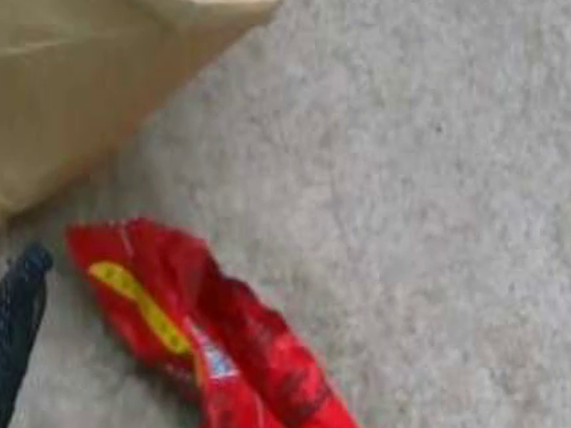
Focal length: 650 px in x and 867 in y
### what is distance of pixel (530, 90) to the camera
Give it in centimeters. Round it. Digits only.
29

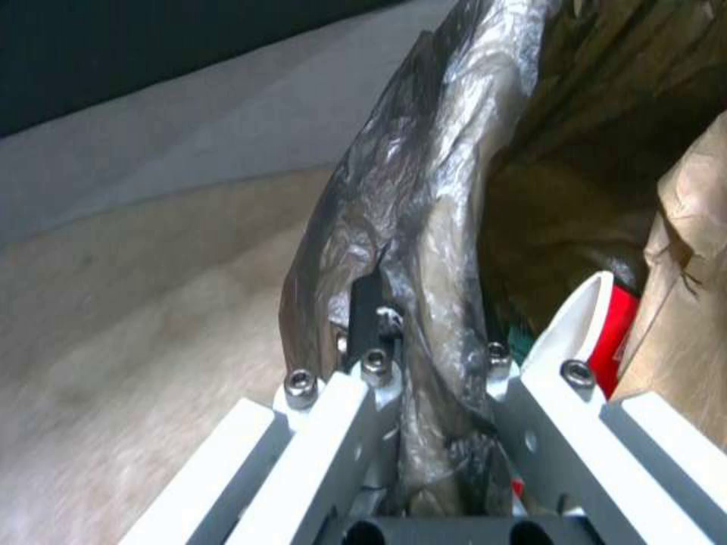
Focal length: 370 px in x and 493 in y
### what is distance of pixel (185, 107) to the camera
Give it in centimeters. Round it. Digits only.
42

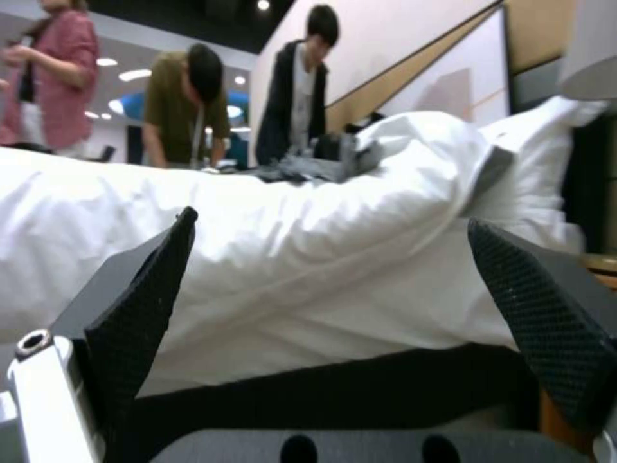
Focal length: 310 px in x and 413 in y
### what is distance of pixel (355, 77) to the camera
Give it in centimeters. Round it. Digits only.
207

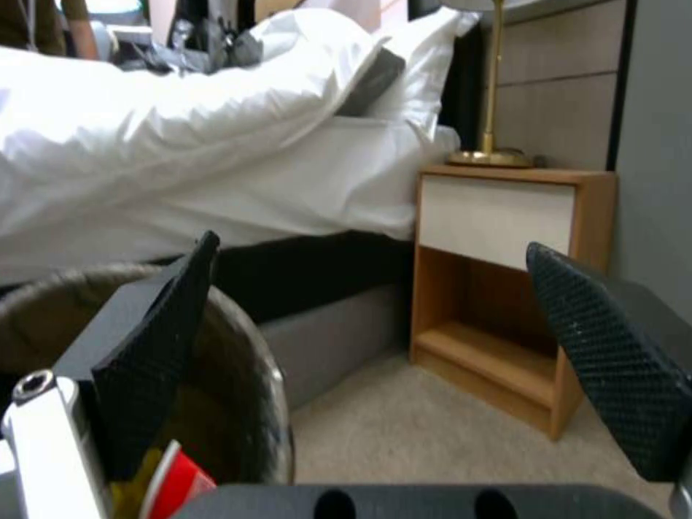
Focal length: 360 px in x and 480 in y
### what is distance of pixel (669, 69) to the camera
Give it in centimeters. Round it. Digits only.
75

